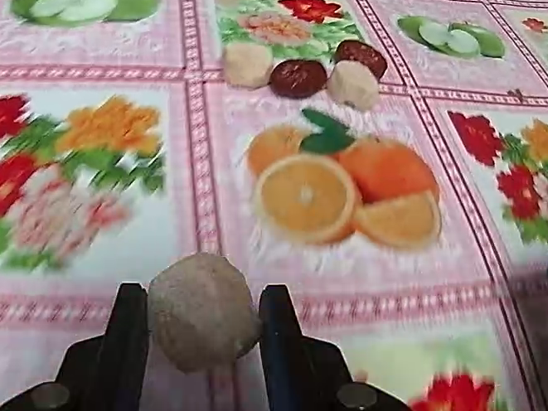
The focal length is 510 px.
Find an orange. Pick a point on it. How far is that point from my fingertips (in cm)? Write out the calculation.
Where the fingertips would meet: at (201, 300), depth ≈ 13.1 cm
Orange: at (307, 199), depth ≈ 17.7 cm
Ahead = object depth - fingertip depth = 17.7 - 13.1 = 4.6 cm
Right of the fingertips ≈ 3.7 cm
Down from the fingertips ≈ -2.4 cm
Distance = sqrt(ahead^2 + right^2 + down^2) = sqrt(4.6^2 + 3.7^2 + (-2.4)^2) = 6.4 cm
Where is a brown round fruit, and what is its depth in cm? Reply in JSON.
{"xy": [354, 49], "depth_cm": 21.9}
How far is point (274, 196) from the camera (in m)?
0.18
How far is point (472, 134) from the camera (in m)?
0.21
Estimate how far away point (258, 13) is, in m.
0.25
